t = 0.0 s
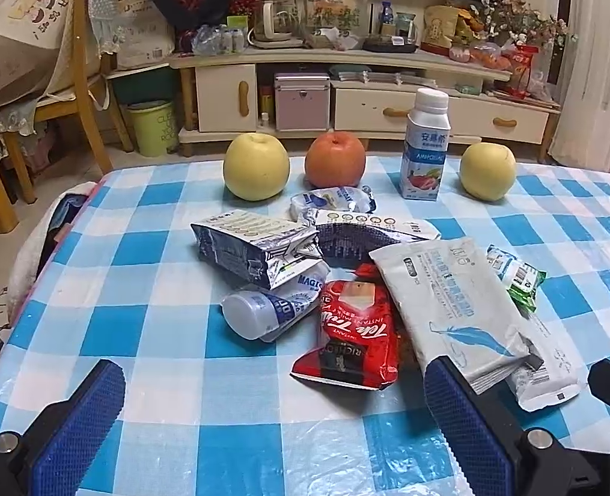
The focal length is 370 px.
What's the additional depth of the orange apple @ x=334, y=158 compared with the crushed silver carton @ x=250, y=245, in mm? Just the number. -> 150
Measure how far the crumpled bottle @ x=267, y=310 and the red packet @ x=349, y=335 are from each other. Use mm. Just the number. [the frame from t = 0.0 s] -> 60
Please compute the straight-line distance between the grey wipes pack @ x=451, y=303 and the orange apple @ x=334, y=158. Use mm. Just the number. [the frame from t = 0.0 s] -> 238
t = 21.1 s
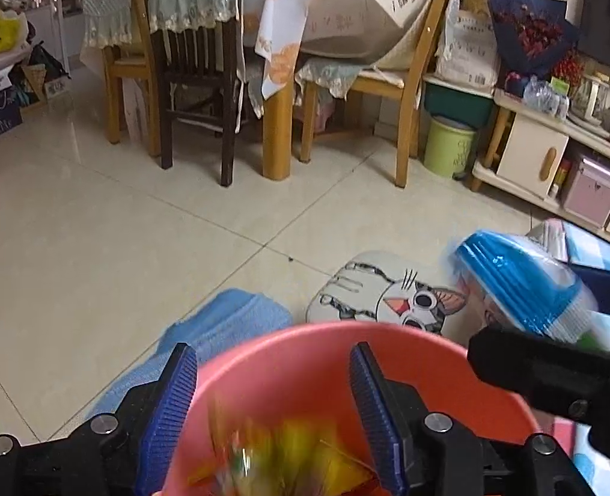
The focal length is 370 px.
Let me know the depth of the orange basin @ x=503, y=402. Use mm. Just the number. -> 192
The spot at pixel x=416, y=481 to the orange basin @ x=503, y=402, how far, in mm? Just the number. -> 169
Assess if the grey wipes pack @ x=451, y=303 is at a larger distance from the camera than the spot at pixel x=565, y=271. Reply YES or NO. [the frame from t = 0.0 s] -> NO
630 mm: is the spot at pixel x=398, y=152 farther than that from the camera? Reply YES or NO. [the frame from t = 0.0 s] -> YES
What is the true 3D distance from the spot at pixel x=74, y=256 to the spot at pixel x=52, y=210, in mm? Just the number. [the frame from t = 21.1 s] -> 366
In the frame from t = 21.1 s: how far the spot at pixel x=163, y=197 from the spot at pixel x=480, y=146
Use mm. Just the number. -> 1321
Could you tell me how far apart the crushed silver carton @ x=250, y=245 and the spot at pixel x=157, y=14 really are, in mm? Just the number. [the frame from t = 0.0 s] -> 1513
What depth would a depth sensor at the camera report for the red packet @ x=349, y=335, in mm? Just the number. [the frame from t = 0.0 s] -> 246
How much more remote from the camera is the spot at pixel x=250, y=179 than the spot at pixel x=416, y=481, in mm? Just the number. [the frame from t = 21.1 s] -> 1337
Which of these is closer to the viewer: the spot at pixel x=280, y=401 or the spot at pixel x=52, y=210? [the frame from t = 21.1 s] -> spot at pixel x=280, y=401
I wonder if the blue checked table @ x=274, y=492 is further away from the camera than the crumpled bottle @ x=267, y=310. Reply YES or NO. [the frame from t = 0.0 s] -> NO
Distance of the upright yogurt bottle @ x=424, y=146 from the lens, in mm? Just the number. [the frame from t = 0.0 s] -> 410
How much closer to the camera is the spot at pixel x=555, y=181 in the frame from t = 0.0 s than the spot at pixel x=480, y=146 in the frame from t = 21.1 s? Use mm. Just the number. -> 918
